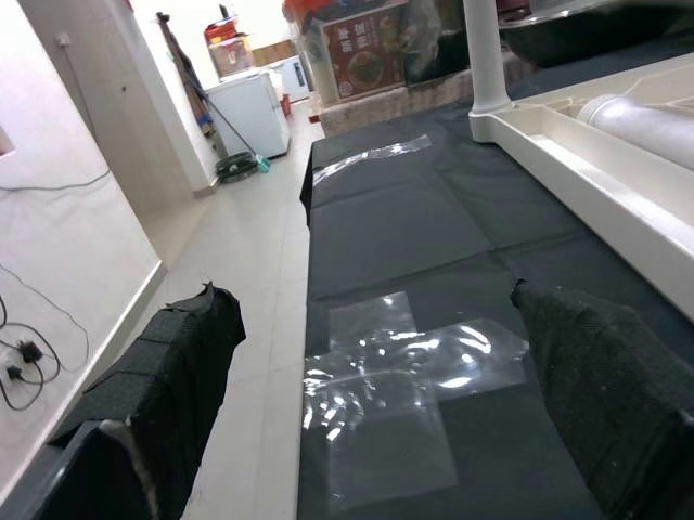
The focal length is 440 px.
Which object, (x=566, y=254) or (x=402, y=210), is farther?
(x=402, y=210)

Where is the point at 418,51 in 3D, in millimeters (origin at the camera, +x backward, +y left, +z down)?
(-1078, -163, -508)

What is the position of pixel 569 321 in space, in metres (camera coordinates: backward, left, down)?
(-0.081, -0.040, 0.011)

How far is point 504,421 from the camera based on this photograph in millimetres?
196

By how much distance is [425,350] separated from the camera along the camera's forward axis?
24.9cm

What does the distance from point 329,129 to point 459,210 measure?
0.823 m

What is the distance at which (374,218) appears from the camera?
16.88 inches

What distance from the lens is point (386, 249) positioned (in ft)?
1.203

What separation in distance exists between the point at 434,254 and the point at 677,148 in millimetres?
183

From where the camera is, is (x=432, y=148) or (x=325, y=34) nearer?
(x=432, y=148)

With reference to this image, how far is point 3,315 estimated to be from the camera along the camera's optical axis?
1.287 metres

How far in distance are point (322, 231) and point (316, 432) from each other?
0.818ft

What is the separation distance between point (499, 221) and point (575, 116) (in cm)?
20.4

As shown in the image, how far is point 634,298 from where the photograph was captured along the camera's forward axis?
237mm

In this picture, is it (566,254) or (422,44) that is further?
(422,44)

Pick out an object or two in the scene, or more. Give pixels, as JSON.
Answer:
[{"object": "clear plastic bag", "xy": [401, 364]}]

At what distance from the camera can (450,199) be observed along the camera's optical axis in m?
0.417

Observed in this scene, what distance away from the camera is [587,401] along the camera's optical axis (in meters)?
0.075
